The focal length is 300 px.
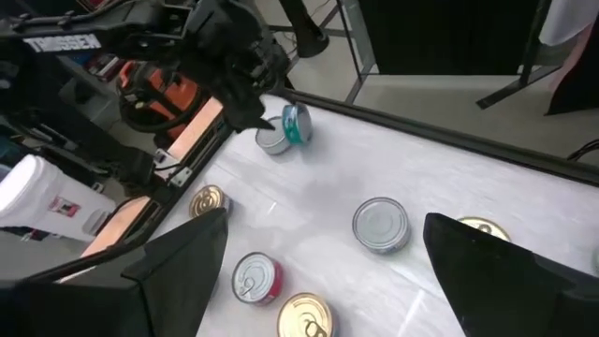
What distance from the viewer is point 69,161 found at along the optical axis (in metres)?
2.48

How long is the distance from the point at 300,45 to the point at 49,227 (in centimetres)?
220.3

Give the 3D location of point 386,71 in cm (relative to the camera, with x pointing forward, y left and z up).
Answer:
(176.3, -49.5, 57.4)

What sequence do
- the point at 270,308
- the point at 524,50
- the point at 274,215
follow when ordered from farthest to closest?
the point at 524,50 > the point at 274,215 > the point at 270,308

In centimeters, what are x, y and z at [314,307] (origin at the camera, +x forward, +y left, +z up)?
(43.8, -2.0, -20.0)

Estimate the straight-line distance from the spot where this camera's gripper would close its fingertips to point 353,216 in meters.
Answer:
0.40

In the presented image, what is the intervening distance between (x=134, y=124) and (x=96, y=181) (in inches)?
38.82

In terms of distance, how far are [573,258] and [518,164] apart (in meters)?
0.14

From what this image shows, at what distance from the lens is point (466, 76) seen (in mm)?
1561

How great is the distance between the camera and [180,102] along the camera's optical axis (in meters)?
2.16

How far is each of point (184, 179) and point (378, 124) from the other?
482 millimetres

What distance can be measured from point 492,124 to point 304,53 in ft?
4.60

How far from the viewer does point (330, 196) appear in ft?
1.88

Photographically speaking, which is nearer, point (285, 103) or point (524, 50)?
point (285, 103)

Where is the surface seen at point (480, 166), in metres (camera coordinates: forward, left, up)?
(0.482, -0.287, 0.006)

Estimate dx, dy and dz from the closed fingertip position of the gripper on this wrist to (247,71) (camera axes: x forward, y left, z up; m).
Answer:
(0.334, 0.089, 0.162)

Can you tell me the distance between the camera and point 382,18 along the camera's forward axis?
1.43 metres

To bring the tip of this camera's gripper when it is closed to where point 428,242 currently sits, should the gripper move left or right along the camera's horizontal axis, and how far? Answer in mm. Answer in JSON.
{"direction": "right", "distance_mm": 34}

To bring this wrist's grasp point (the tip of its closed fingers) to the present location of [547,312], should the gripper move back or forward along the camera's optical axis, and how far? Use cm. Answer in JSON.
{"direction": "back", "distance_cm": 4.9}

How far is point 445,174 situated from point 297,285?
309 millimetres

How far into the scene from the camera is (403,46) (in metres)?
1.53

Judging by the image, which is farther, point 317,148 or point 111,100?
point 111,100

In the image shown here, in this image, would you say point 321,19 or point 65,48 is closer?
point 65,48

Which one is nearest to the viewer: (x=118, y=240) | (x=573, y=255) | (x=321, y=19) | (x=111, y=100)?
(x=573, y=255)

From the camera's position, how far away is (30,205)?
6.247 ft

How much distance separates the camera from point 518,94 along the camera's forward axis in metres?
1.39

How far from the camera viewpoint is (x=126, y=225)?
0.77 metres
